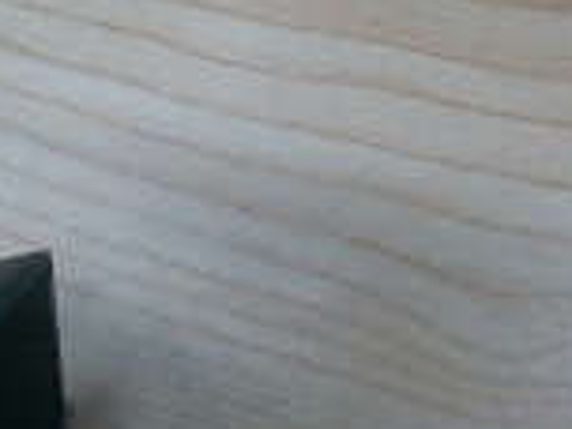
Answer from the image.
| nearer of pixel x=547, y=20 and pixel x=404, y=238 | pixel x=404, y=238 |
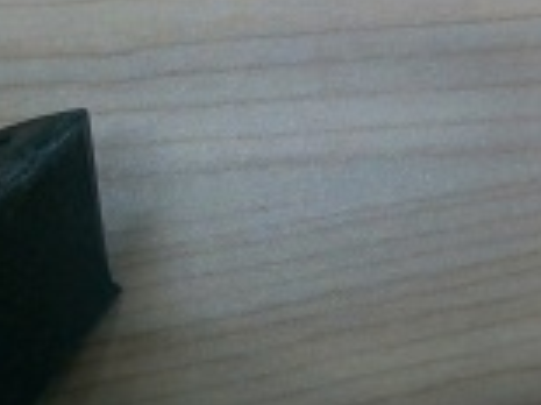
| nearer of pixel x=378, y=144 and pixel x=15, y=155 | pixel x=15, y=155 |
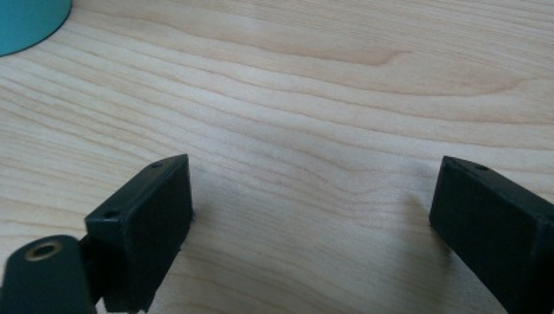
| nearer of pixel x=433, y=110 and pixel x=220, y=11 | pixel x=433, y=110 |
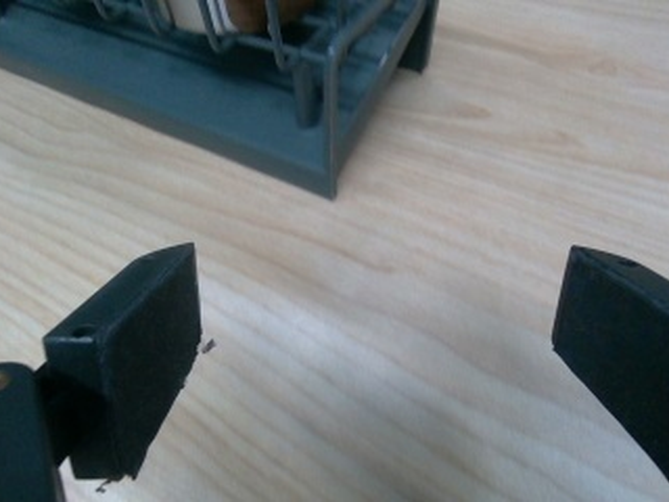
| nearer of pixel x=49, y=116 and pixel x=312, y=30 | pixel x=312, y=30 |
